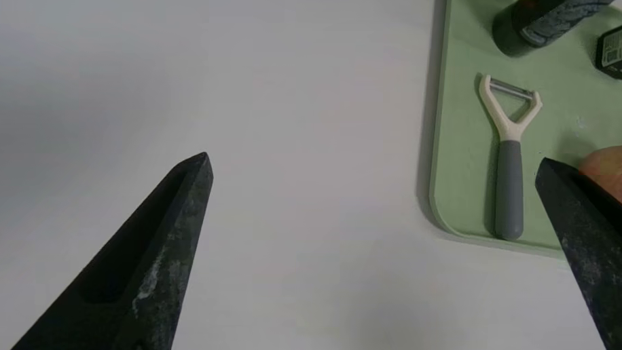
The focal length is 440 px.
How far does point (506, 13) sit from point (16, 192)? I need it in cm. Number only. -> 39.2
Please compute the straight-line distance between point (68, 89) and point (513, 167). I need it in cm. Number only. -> 33.0
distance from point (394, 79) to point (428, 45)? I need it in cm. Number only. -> 4.9
